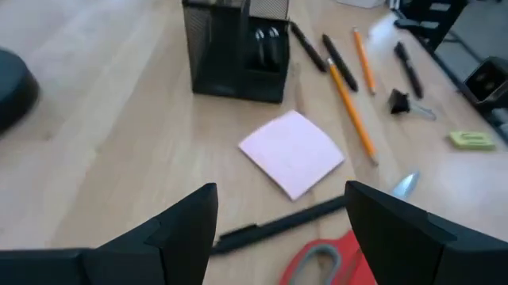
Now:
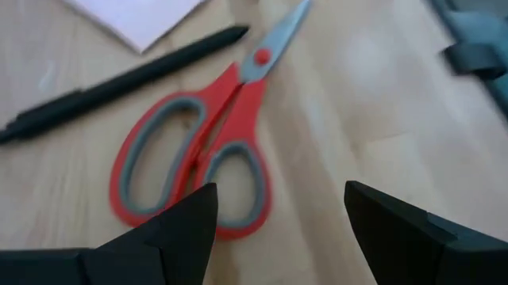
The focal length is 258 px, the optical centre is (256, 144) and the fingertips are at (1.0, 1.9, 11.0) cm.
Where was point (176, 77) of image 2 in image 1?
[314, 225]
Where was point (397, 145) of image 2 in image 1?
out of view
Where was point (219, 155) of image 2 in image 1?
out of view
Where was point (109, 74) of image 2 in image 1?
[274, 215]
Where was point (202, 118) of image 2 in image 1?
[339, 264]
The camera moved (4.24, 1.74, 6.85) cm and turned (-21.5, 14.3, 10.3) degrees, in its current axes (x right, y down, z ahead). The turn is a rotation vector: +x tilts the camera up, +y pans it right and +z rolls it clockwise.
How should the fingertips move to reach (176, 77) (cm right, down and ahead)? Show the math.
In image 1: (314, 225)
Lens distortion: small
Corrected for the turn = (314, 225) rotated by (21.5, -14.3, -10.3) degrees = (251, 120)
Shift in x = 251 - 176 = 75 px
Pixels from centre = 251 - 256 = -5 px
Depth = (focal length * move right - pixels from centre * move ahead) / shift = (258 * 4.24 - (-5) * 6.85) / 75 = (1093.92 - (-34.25)) / 75 = 1128.17 / 75 = 15.0 cm
Right of the camera = (x - centre x) * depth / focal length = (176 - 256) * 15.0 / 258 = -4.7 cm
Down from the camera = (y - centre y) * depth / focal length = (77 - 144) * 15.0 / 258 = -3.9 cm
Offset = (right, down, depth) - fingertips = (-4.7, -3.9, 15.0) - (1.0, 1.9, 11.0) = (-5.7, -5.8, 4.0) cm
Would the fingertips close on that exact spot? no
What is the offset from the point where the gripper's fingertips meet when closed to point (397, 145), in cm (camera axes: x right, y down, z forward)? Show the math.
In image 1: out of view, so can't triangulate
Depth ~ 16.1 cm
Right of the camera = (x - centre x) * depth / focal length = (397 - 256) * 16.1 / 258 = 8.8 cm
Down from the camera = (y - centre y) * depth / focal length = (145 - 144) * 16.1 / 258 = 0.1 cm
Offset = (right, down, depth) - fingertips = (8.8, 0.1, 16.1) - (1.0, 1.9, 11.0) = (7.8, -1.8, 5.1) cm
Would the fingertips close on that exact spot? no
